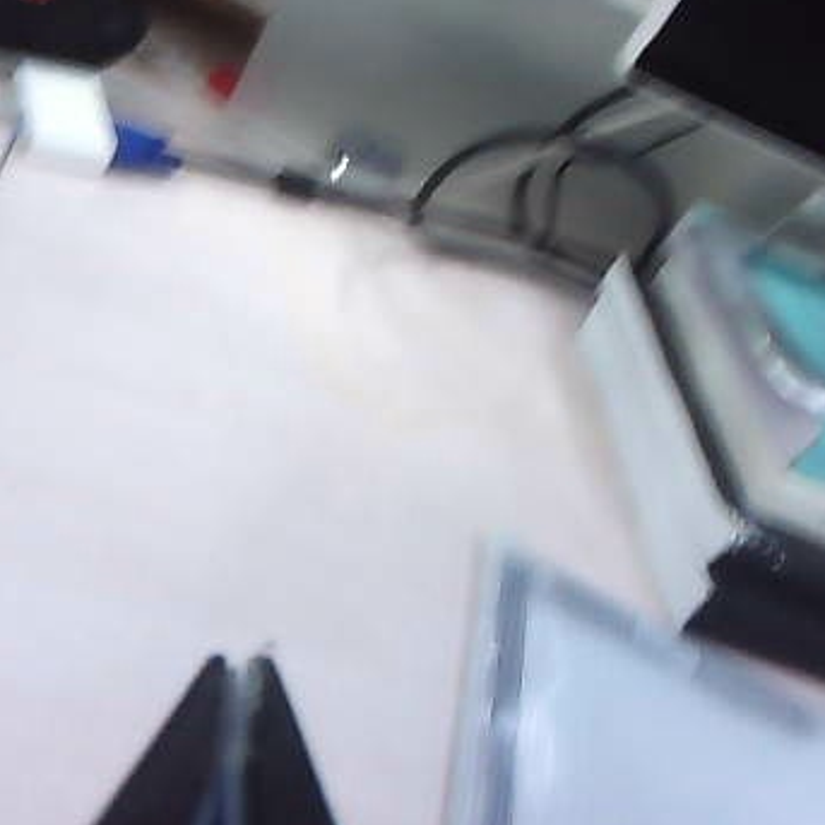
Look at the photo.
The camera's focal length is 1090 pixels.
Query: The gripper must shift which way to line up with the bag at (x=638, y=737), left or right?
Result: The answer is right.
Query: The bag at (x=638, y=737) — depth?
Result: 0.396 m or so.
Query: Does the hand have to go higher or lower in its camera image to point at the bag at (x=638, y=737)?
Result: Needs to go down.
